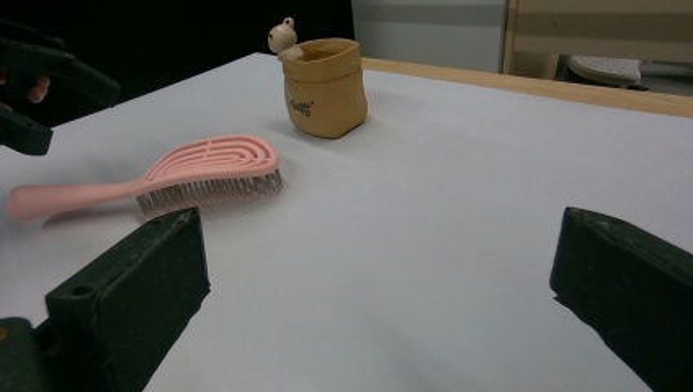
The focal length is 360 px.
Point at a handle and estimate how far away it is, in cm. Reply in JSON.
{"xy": [35, 200], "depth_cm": 28.2}
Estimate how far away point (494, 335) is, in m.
0.16
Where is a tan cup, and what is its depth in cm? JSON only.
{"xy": [324, 77], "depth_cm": 31.0}
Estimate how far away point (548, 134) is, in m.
0.30
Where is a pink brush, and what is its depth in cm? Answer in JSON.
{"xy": [219, 169], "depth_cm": 26.7}
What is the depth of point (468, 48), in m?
1.40
